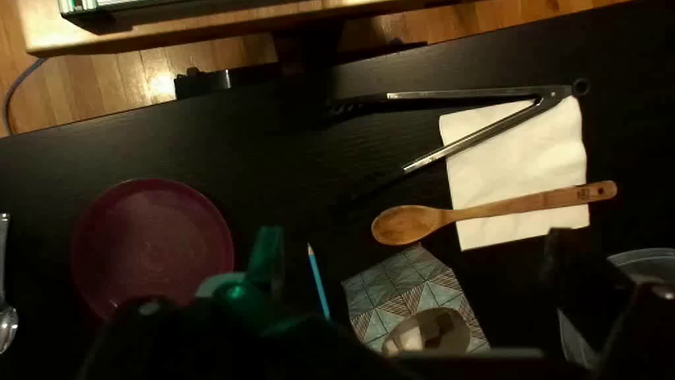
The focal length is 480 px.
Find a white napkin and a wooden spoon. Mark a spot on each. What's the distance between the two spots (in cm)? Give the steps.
White napkin: at (528, 160), depth ≈ 58.5 cm
Wooden spoon: at (487, 210), depth ≈ 58.8 cm
Difference across the image ≈ 7.7 cm
Depth difference = 58.8 − 58.5 = 0.3 cm
Distance = √(difference across the image² + depth difference²) = √(7.7² + 0.3²) = 7.7 cm
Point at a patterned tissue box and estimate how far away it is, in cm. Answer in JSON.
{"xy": [412, 293], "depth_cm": 52.1}
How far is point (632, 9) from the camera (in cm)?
57.6
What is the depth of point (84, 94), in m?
1.363
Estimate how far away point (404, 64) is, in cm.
57.5
